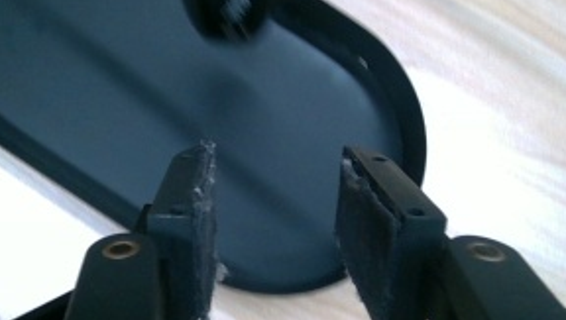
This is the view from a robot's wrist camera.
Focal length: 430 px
Question: Looking at this photo, is the point at (384,289) farther from the camera than the point at (356,120)? Return a boolean.
Answer: False

Question: What's the distance from my viewpoint to the point at (449,177)? Tell me briefly.
Answer: Looking through the camera, the point at (449,177) is about 256 millimeters away.

Question: Checking: how far is the point at (519,177) from my camera right now? Tell me briefly.
Answer: The camera sees the point at (519,177) at a depth of 261 millimeters.

Question: The point at (441,32) is how far from the point at (370,40)? Tell me briefly.
Answer: As the crow flies, the point at (370,40) to the point at (441,32) is 61 millimeters.

Question: Report the depth value at the point at (441,32). Tell me briefly.
Answer: In this image, the depth of the point at (441,32) is roughly 270 millimeters.

